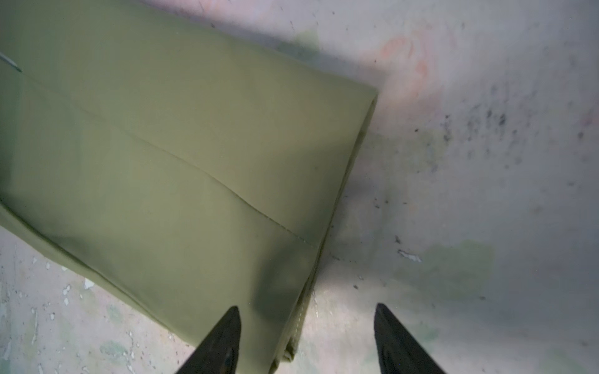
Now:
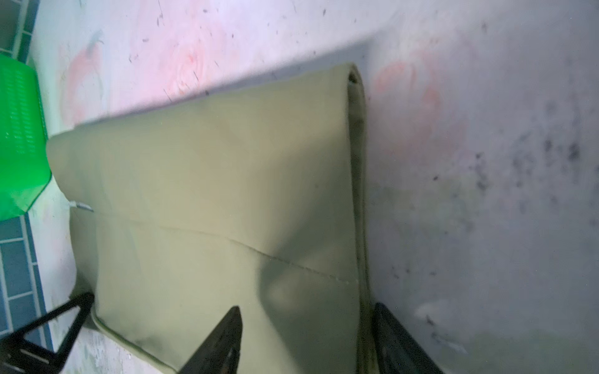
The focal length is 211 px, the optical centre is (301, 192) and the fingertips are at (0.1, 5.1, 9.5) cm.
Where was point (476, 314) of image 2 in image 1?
[430, 232]
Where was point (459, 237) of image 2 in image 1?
[426, 175]
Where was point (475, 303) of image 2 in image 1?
[431, 224]
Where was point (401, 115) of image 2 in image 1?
[398, 79]
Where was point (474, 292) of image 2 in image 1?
[431, 216]
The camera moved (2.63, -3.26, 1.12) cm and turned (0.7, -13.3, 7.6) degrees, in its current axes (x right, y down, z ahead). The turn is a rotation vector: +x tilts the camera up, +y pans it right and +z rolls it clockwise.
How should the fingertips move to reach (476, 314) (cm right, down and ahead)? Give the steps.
Same point in image 1: (430, 232)
Lens distortion: small
With the camera's turn undone = (430, 232) rotated by (-0.7, 13.3, -7.6) degrees = (516, 218)
Disparity in y = 218 − 314 = -96 px
Pixels from centre = 218 − 192 = 26 px
Depth = (focal length × move down − pixels from centre × move ahead) ÷ disparity = (211 × (-3.26) − 26 × 1.12) ÷ (-96) = (-687.86 − 29.12) ÷ (-96) = -716.98 ÷ (-96) = 7.5 cm
Right of the camera ≈ 6.2 cm
Down from the camera ≈ 4.1 cm
From the fingertips = (right, down, depth) − fingertips = (6.2, 4.1, 7.5) − (0.1, 5.1, 9.5) = (6.1, -1.0, -2.0) cm
Between the fingers? no
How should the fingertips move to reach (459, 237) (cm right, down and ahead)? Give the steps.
Same point in image 1: (426, 175)
Lens distortion: small
With the camera's turn undone = (426, 175) rotated by (-0.7, 13.3, -7.6) degrees = (500, 151)
Disparity in y = 151 − 237 = -86 px
Pixels from centre = 151 − 192 = -41 px
Depth = (focal length × move down − pixels from centre × move ahead) ÷ disparity = (211 × (-3.26) − (-41) × 1.12) ÷ (-86) = (-687.86 − (-45.92)) ÷ (-86) = -641.94 ÷ (-86) = 7.5 cm
Right of the camera = (x − centre x) × depth ÷ focal length = (459 − 301) × 7.5 ÷ 211 = 5.6 cm
Down from the camera = (y − centre y) × depth ÷ focal length = (237 − 192) × 7.5 ÷ 211 = 1.6 cm
From the fingertips = (right, down, depth) − fingertips = (5.6, 1.6, 7.5) − (0.1, 5.1, 9.5) = (5.5, -3.5, -2.0) cm
Between the fingers? no
